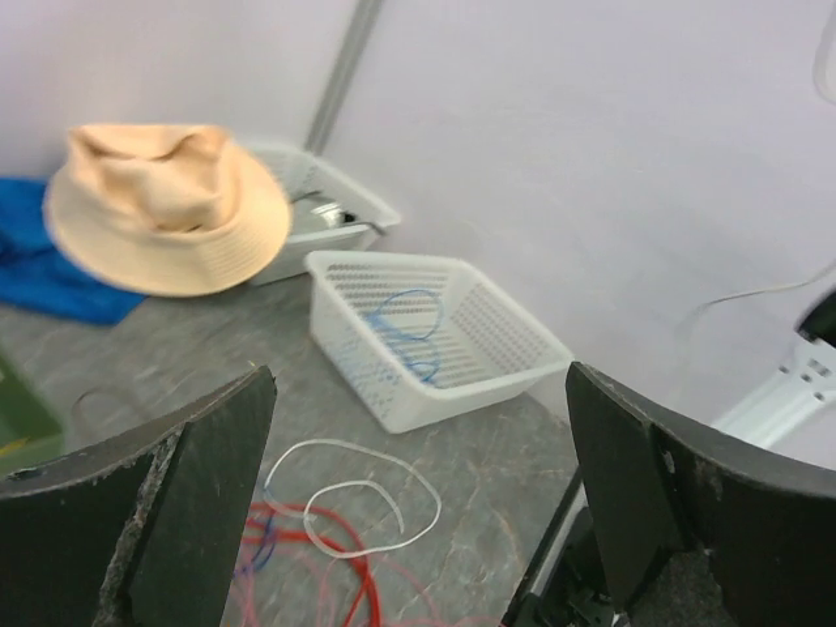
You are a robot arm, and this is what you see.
The gripper's remaining advance to be level with the green box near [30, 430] is 9.1cm.
To line up with the green box, the gripper must shift left.
